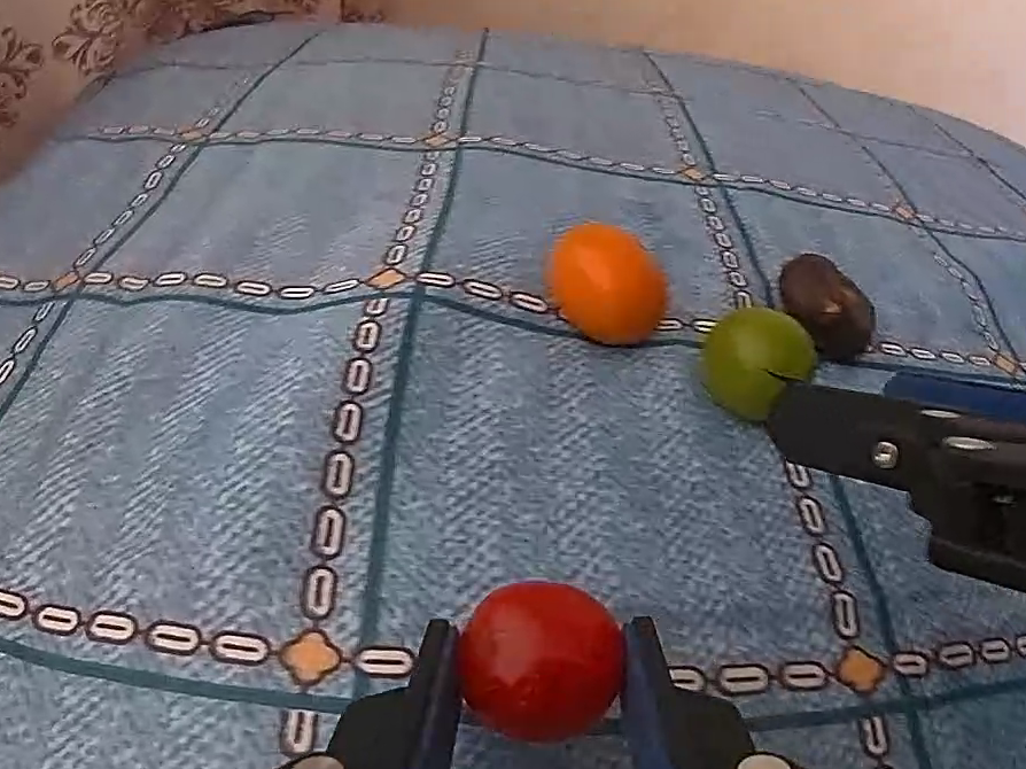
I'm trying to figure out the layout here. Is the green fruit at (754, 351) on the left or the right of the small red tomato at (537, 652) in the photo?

right

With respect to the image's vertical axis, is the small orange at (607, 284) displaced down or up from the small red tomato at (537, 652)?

up

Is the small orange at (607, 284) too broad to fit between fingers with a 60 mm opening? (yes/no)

no

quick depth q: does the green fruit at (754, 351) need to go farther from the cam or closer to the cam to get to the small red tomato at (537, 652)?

closer

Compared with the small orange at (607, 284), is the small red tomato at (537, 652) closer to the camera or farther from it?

closer

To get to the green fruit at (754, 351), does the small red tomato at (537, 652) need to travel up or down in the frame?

up

